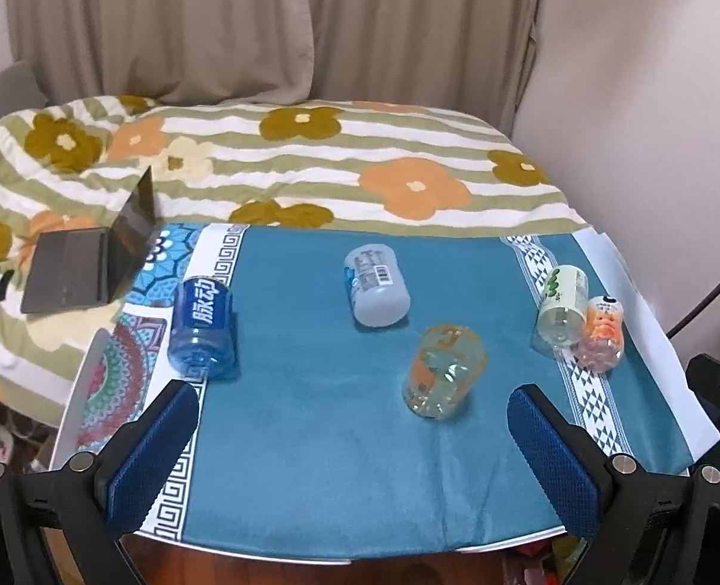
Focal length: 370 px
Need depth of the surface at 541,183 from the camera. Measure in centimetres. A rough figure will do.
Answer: I'd estimate 99 centimetres.
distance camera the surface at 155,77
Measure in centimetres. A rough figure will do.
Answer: Approximately 118 centimetres.
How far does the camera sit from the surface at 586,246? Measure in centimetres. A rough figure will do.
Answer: Somewhere near 54 centimetres.
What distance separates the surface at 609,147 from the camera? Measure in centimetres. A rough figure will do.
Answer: Roughly 90 centimetres from the viewpoint.
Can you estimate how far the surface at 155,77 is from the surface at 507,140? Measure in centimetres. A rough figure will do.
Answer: roughly 147 centimetres
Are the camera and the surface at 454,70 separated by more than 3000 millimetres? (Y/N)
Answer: N.
